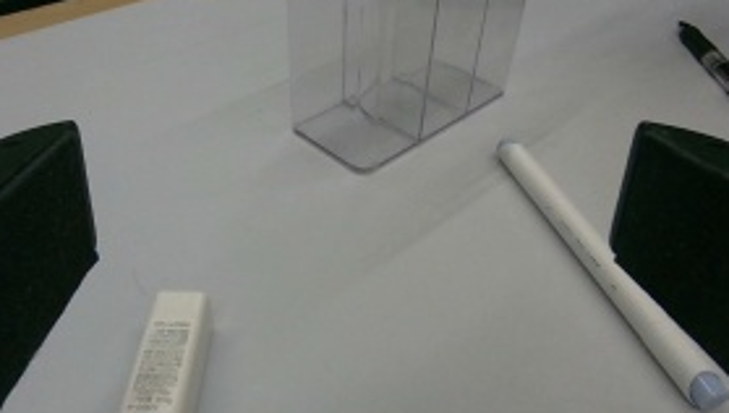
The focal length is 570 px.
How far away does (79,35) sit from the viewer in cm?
40.1

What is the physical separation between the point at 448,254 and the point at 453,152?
0.076 meters

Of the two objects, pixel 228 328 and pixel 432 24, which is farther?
pixel 432 24

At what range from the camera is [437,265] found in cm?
24.6

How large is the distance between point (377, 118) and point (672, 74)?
8.97 inches

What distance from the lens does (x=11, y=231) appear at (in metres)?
0.068

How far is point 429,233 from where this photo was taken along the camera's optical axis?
10.25 inches

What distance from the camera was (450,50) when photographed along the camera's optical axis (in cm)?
28.4

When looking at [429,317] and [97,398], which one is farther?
[429,317]

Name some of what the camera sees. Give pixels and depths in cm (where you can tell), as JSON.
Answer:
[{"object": "small white tube", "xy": [158, 377], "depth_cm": 17.4}, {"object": "white marker", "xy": [607, 270]}]

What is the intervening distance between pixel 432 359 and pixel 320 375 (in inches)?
1.61

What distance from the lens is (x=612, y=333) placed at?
0.223m

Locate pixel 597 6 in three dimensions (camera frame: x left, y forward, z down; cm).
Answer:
(-18.8, 46.8, -16.3)

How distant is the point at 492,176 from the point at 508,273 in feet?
0.214

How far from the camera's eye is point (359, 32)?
0.245 meters

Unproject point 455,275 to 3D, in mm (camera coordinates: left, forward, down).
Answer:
(-37, 242, 28)

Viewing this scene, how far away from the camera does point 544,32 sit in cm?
42.9

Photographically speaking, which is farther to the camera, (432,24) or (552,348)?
(432,24)
